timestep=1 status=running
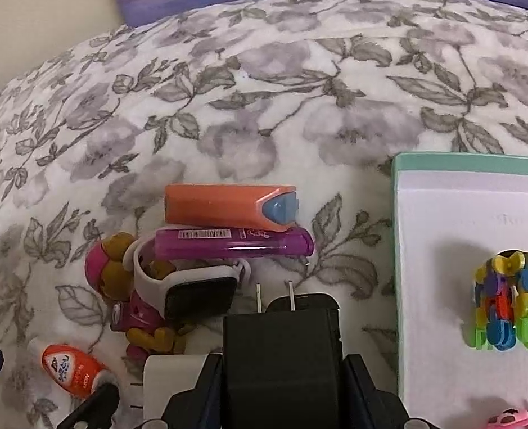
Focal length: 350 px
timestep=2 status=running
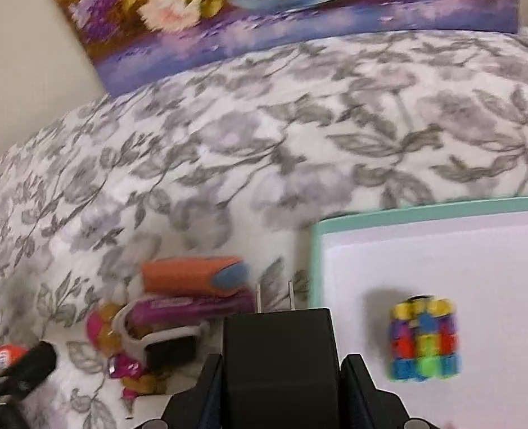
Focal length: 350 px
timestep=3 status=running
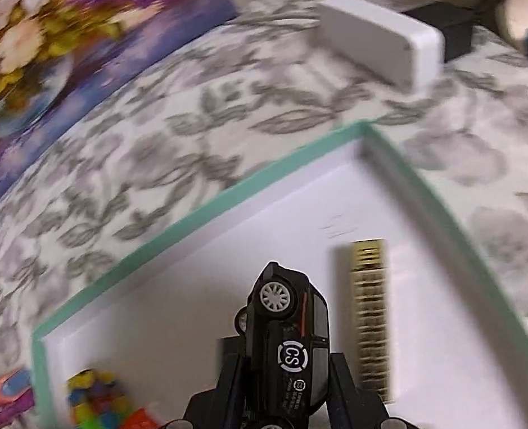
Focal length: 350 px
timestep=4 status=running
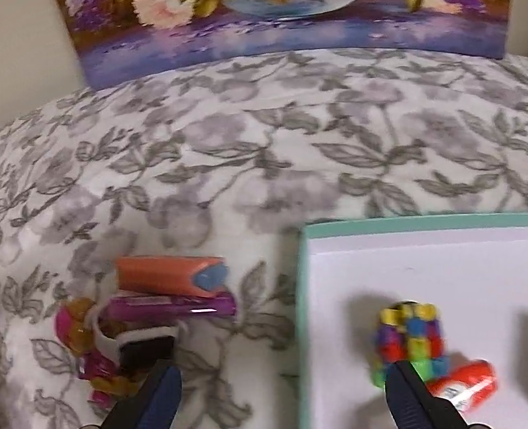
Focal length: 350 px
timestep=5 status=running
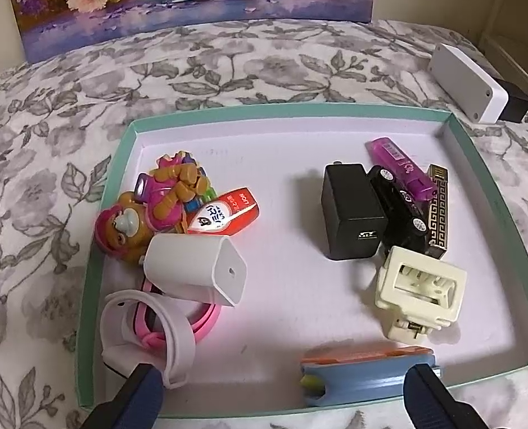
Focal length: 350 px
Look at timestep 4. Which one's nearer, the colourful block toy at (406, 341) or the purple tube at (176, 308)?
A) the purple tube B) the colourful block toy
B) the colourful block toy
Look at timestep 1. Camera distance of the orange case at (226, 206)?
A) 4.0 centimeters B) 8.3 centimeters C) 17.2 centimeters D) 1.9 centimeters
C) 17.2 centimeters
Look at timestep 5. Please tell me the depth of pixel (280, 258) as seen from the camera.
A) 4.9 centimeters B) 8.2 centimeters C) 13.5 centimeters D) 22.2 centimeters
D) 22.2 centimeters
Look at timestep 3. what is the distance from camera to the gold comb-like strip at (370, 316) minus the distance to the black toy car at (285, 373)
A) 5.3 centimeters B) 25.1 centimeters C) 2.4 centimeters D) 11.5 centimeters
A) 5.3 centimeters
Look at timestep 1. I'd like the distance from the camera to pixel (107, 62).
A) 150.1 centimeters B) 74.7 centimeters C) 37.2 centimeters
C) 37.2 centimeters
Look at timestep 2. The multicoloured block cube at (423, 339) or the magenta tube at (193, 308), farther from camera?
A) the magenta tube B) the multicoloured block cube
A) the magenta tube
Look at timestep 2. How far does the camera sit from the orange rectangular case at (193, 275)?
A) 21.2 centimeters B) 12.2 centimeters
A) 21.2 centimeters
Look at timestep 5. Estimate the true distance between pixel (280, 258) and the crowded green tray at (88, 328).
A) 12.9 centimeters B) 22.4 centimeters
A) 12.9 centimeters
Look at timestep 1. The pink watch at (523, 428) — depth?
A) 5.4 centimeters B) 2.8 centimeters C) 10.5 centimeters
C) 10.5 centimeters
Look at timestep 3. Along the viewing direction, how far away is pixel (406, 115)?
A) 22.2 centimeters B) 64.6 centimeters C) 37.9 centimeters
A) 22.2 centimeters
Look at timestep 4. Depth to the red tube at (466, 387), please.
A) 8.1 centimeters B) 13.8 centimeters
B) 13.8 centimeters
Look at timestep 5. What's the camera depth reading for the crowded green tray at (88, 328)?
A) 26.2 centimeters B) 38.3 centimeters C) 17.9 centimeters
C) 17.9 centimeters
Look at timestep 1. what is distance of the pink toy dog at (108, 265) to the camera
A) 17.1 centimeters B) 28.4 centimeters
A) 17.1 centimeters
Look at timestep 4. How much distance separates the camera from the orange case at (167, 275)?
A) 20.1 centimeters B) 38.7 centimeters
A) 20.1 centimeters
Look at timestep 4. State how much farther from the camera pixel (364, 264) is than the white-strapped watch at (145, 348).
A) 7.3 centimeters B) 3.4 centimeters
B) 3.4 centimeters
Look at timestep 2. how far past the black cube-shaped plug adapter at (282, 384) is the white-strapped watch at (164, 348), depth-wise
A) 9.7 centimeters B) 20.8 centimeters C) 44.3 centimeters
A) 9.7 centimeters
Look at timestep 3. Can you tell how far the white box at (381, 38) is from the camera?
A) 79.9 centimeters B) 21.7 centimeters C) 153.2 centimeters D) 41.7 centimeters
B) 21.7 centimeters
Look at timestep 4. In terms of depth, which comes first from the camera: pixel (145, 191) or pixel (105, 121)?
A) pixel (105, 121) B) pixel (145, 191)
B) pixel (145, 191)
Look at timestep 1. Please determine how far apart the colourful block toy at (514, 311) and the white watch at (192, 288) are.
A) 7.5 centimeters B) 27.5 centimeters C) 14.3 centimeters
C) 14.3 centimeters
